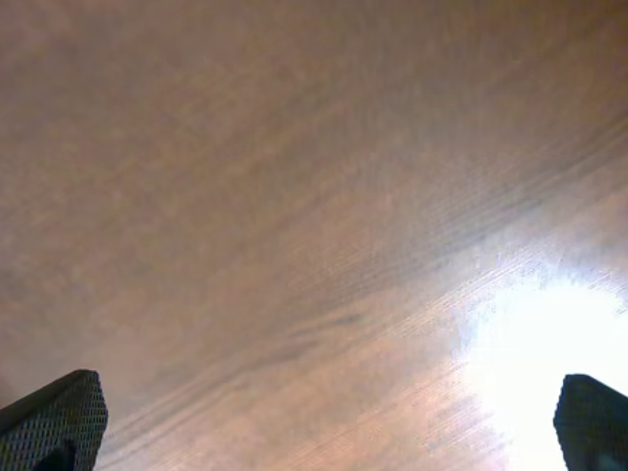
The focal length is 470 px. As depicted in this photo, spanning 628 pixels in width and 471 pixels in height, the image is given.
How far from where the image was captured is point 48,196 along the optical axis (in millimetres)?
327

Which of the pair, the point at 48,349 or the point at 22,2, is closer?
the point at 22,2

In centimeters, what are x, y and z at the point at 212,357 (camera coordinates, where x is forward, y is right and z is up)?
(34.6, -7.4, -8.9)

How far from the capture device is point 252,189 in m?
0.328

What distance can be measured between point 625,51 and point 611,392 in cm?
33.1

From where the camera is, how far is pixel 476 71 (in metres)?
0.318

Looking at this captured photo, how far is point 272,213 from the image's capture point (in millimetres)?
331

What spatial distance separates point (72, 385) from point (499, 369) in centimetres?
33.2

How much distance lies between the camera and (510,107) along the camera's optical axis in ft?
1.056

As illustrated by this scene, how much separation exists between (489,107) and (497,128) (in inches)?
0.65

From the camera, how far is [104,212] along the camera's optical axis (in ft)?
1.080

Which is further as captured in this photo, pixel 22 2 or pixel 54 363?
pixel 54 363

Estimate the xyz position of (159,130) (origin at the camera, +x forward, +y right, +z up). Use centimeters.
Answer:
(32.1, -10.6, 7.2)

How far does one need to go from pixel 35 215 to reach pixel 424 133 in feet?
0.908

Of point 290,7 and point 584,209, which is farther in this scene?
point 584,209

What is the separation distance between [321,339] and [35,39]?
0.929 ft

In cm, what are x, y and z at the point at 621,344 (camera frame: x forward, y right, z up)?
(35.0, 23.6, -8.4)

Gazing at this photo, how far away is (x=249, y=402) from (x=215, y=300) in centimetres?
8.2

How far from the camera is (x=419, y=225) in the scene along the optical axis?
33.4 centimetres

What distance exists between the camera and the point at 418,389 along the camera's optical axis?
0.353 meters

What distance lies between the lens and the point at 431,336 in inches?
13.65
